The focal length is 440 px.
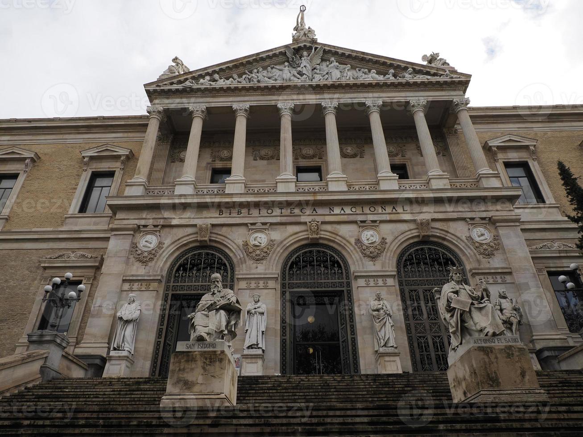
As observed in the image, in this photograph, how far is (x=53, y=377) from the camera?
11.5 metres

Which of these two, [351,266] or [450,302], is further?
[351,266]

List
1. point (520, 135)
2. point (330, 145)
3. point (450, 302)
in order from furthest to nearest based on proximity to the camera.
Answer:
point (520, 135) > point (330, 145) > point (450, 302)

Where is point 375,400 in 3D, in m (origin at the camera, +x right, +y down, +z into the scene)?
(1.63, 3.54, 8.59)

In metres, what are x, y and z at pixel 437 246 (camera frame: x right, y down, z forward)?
(5.33, 1.03, 16.12)

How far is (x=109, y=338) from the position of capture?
1423cm

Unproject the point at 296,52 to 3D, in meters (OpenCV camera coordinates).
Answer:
(0.24, -8.05, 21.41)

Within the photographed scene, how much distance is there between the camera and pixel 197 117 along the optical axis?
762 inches

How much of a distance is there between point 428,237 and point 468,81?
27.0ft

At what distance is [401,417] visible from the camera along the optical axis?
22.2 feet

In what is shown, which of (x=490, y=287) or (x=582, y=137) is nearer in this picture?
(x=490, y=287)

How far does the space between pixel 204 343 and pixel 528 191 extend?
17848 mm

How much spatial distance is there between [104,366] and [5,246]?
9.06 metres

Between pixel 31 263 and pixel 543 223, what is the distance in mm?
21662

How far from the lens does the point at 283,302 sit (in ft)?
49.5

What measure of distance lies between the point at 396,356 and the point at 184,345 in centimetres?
733

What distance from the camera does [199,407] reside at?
754 cm

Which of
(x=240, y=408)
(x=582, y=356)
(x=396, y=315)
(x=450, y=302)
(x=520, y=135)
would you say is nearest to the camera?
(x=240, y=408)

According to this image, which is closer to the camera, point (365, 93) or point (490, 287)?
point (490, 287)

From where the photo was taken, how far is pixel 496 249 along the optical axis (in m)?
15.6

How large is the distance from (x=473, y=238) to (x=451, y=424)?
10.7 metres

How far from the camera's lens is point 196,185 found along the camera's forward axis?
17.7 m

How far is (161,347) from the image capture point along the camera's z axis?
14.3m
